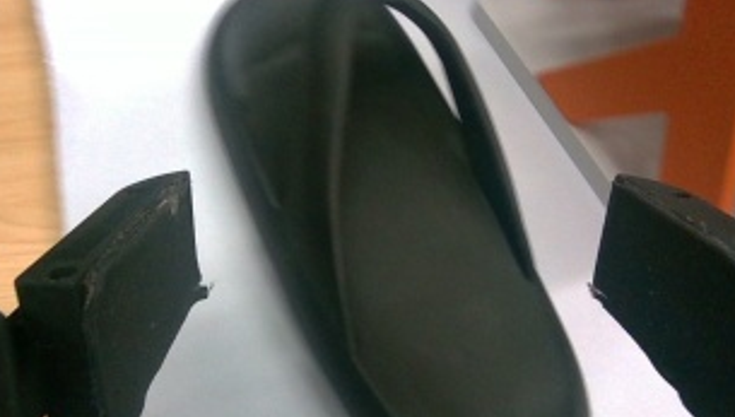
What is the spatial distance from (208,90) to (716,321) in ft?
0.82

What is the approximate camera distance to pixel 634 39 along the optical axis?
33.9 centimetres

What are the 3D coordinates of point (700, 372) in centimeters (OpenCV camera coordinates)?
(4.9, 2.4, 7.9)

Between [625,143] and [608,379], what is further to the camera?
[625,143]

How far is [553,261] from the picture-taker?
249mm

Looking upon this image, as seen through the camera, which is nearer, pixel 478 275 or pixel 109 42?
pixel 478 275

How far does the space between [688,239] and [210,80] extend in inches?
9.29

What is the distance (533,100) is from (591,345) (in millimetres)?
142

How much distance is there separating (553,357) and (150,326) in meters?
0.16

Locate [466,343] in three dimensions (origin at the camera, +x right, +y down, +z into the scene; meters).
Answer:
(0.036, 0.049, 0.195)

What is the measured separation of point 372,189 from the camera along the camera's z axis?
22.7 centimetres

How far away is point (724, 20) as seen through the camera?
19.5 centimetres

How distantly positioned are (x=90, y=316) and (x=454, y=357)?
14.9cm

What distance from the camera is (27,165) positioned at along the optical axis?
0.831 ft

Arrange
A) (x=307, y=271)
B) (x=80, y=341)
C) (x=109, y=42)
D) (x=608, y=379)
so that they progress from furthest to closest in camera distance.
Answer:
(x=109, y=42) > (x=608, y=379) > (x=307, y=271) > (x=80, y=341)

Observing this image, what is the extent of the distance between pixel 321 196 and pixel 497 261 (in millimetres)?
77

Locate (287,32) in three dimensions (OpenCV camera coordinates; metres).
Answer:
(-0.044, -0.096, 0.280)

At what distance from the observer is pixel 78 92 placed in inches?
10.18

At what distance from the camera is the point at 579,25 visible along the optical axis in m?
0.34

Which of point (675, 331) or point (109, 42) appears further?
point (109, 42)

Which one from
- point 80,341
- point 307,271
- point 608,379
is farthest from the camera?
point 608,379

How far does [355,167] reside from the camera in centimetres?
23.3

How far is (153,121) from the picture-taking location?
0.26 metres
